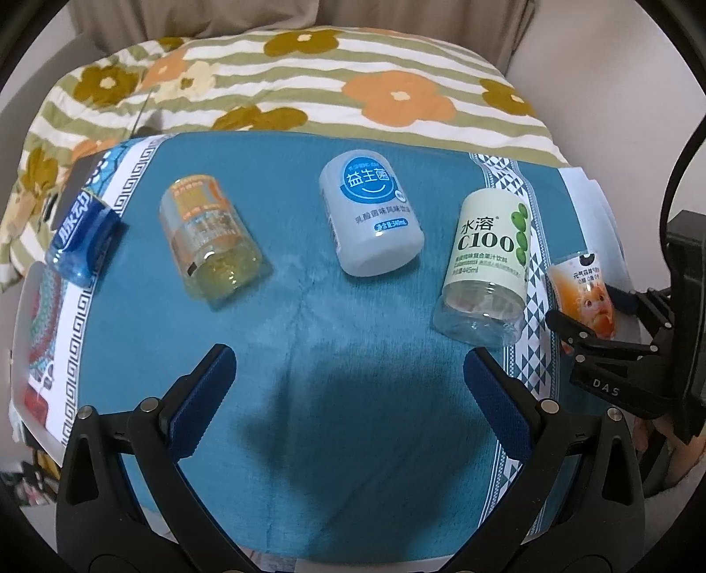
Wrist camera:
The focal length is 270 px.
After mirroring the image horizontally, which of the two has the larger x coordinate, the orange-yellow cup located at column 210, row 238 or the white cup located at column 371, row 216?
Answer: the orange-yellow cup
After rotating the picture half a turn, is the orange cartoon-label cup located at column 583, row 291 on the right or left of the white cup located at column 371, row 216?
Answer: left
